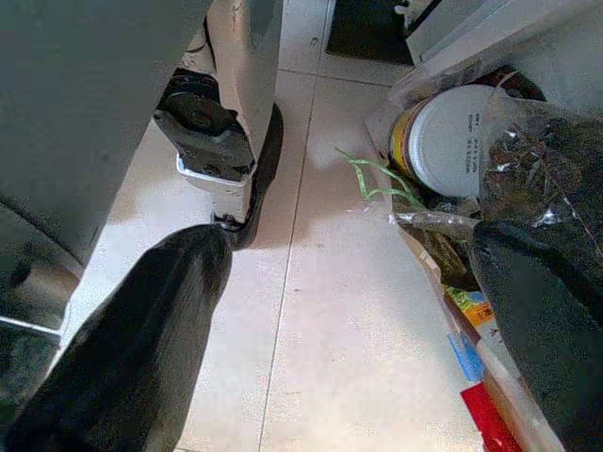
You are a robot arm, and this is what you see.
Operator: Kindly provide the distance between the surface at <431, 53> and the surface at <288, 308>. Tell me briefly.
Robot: I'd say 39.4 centimetres.
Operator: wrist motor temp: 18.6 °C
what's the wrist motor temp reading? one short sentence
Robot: The wrist motor temp reads 18.6 °C.
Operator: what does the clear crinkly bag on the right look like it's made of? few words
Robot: Thin clear plastic
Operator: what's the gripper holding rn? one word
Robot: Nothing
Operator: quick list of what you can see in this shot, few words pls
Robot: Robot foot, tiled floor, lidded container, plastic packaging, green strands
